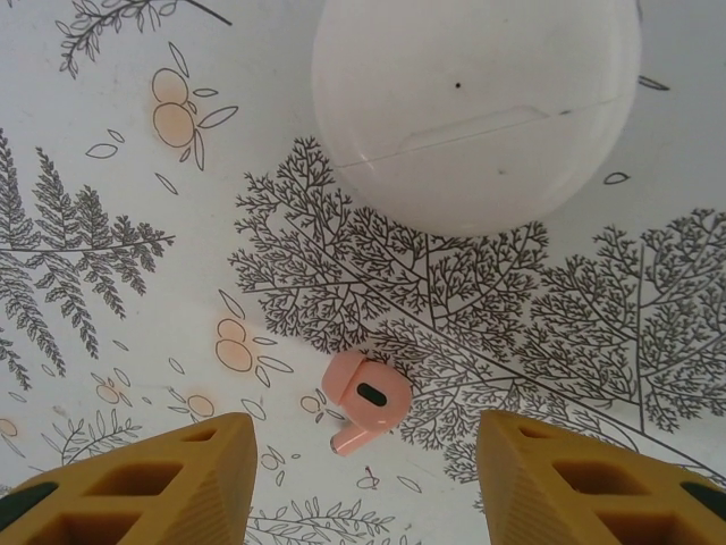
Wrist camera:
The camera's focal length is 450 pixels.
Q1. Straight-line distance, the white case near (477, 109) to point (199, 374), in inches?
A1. 4.1 in

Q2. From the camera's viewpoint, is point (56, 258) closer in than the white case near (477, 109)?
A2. No

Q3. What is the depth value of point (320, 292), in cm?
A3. 10.6 cm

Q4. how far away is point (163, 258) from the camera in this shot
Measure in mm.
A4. 114 mm

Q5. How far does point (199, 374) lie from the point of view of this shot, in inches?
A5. 5.0 in

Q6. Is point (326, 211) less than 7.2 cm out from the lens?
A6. No

